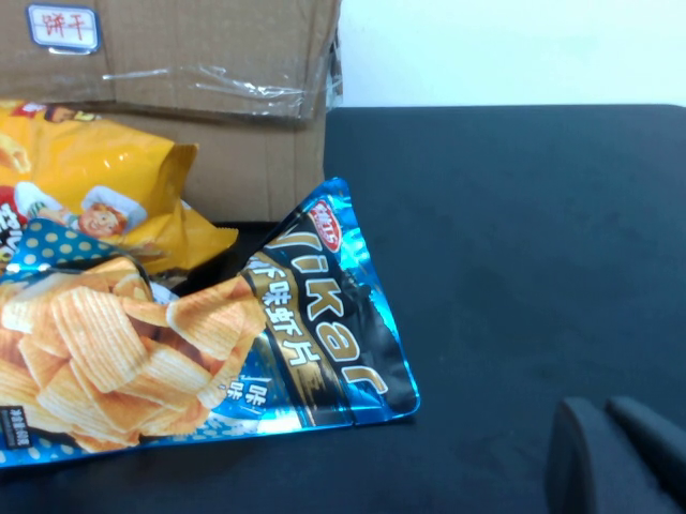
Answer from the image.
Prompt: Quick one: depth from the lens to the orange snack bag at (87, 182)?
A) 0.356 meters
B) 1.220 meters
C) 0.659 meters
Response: A) 0.356 meters

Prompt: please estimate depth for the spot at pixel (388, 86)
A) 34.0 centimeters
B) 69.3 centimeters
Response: B) 69.3 centimeters

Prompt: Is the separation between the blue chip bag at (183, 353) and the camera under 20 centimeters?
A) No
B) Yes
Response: A) No

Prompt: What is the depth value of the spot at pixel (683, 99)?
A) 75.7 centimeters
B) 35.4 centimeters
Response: A) 75.7 centimeters

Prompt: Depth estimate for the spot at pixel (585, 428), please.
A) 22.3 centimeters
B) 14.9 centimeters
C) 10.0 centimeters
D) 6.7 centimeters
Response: C) 10.0 centimeters

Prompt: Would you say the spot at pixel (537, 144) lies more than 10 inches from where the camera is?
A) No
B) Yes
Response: B) Yes

